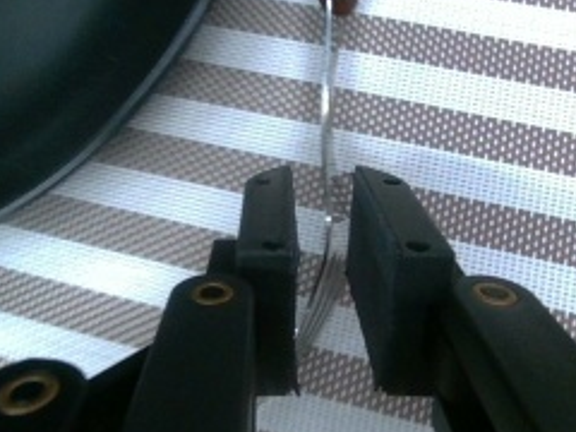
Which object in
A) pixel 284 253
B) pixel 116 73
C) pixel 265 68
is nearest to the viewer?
pixel 284 253

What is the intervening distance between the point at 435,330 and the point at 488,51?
0.305 feet

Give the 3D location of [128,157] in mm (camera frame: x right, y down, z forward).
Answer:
(-44, -16, 143)

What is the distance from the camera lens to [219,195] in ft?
0.46

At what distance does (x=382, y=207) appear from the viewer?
87mm

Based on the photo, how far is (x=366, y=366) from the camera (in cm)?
13.2

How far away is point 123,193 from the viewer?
142mm

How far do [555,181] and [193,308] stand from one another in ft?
0.35

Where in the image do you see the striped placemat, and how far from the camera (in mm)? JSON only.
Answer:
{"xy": [529, 130], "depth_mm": 137}

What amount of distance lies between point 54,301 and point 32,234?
2.0cm

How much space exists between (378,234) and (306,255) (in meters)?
0.05

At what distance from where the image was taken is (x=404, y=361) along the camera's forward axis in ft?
0.26

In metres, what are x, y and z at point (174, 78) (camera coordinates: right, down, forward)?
(-0.032, -0.039, 0.145)

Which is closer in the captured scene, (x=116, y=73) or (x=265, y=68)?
(x=116, y=73)

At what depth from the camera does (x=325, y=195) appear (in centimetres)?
13.8

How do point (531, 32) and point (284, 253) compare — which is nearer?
point (284, 253)

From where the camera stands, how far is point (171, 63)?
0.381ft

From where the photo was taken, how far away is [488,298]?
2.80 inches
